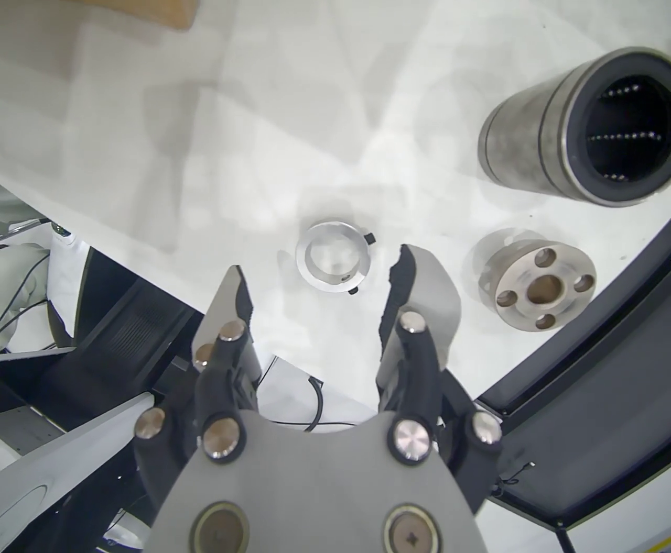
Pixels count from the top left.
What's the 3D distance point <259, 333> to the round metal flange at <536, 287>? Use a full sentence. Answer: The 3D distance between point <259, 333> and the round metal flange at <536, 287> comes to 0.20 m.
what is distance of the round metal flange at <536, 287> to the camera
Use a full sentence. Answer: The round metal flange at <536, 287> is at a depth of 0.14 m.
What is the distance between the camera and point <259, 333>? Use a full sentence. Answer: Point <259, 333> sits 0.21 m from the camera.
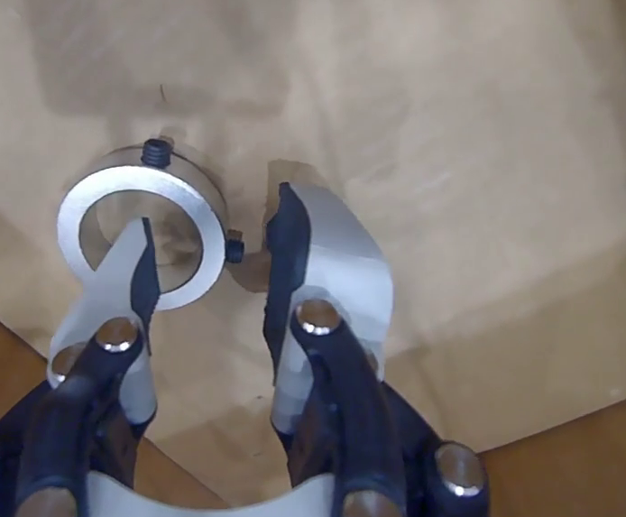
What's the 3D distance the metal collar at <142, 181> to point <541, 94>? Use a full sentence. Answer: The 3D distance between the metal collar at <142, 181> and point <541, 94> comes to 0.11 m.
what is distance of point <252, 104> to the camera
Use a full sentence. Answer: Point <252, 104> is at a depth of 0.11 m.
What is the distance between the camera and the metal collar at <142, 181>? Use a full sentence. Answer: The metal collar at <142, 181> sits 0.10 m from the camera.
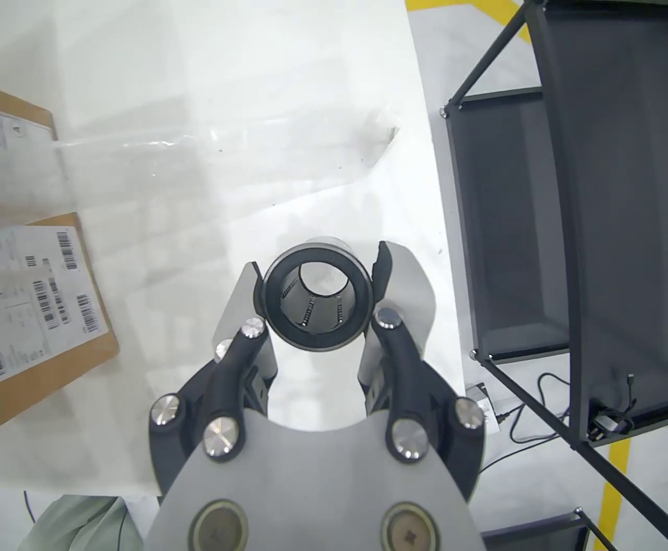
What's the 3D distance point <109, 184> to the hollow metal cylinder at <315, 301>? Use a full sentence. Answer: The 3D distance between point <109, 184> and the hollow metal cylinder at <315, 301> comes to 0.21 m.
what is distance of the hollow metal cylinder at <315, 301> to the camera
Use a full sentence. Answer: The hollow metal cylinder at <315, 301> is at a depth of 0.14 m.
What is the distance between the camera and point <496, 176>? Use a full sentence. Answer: Point <496, 176> sits 0.70 m from the camera.
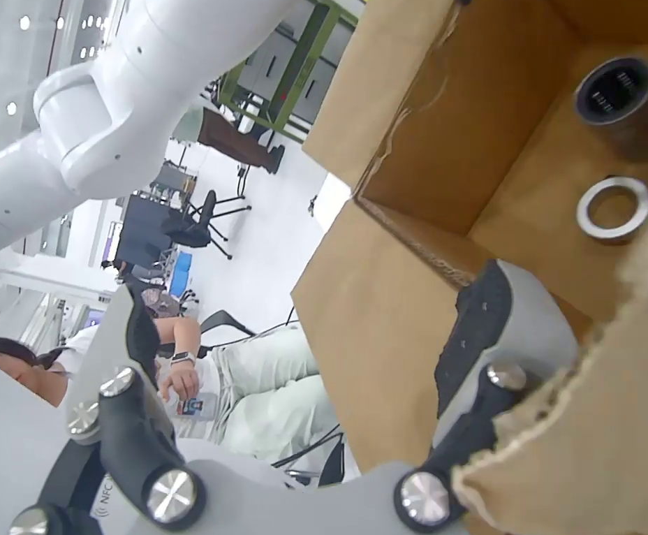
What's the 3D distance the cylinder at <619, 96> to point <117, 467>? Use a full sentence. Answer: The 3D distance between the cylinder at <619, 96> and point <117, 467> comes to 0.36 m.
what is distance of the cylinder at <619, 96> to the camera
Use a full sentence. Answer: The cylinder at <619, 96> is at a depth of 0.24 m.
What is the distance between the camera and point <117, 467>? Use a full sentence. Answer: Point <117, 467> sits 0.06 m from the camera.
